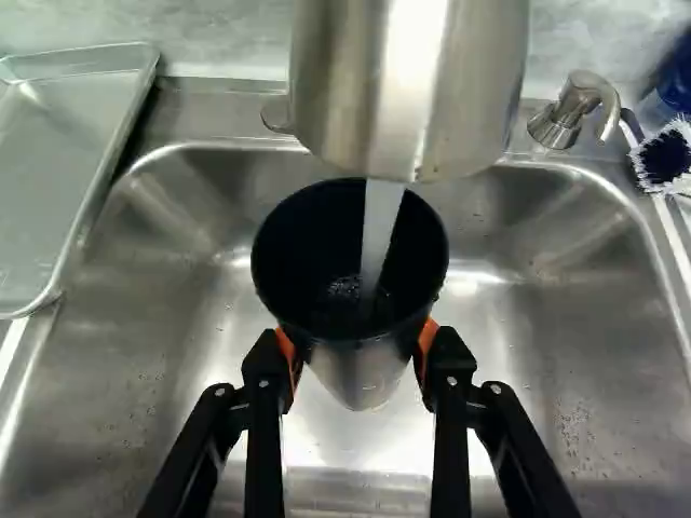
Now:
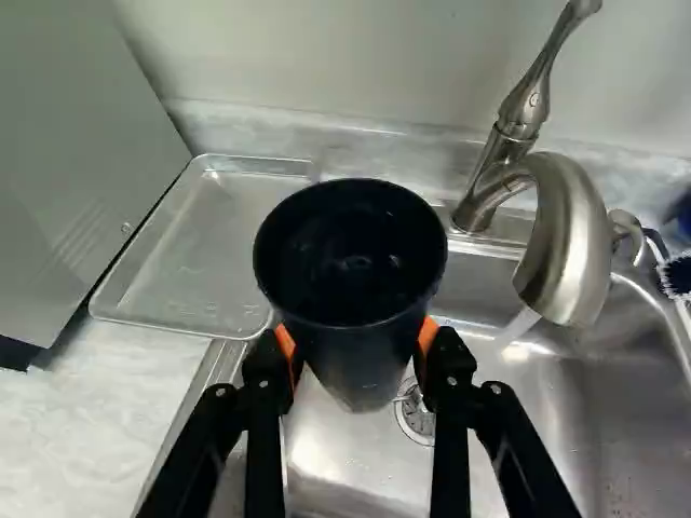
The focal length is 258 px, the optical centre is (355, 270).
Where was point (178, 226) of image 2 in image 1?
out of view
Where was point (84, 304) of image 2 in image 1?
out of view
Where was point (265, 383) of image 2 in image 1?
on the gripper
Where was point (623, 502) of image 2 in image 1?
[579, 442]
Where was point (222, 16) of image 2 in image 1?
out of view
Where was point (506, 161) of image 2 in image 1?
out of view
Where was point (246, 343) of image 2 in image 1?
[49, 317]
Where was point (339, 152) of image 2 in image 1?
[182, 20]
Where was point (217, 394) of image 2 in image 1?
on the gripper
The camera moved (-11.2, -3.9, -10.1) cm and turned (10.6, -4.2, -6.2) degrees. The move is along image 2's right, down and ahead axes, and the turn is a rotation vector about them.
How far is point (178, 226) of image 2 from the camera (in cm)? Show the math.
Match in image 1: out of view, so can't triangulate
Estimated depth: about 40.8 cm
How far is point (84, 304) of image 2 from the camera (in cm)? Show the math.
Match in image 1: out of view, so can't triangulate
Estimated depth: about 32.8 cm
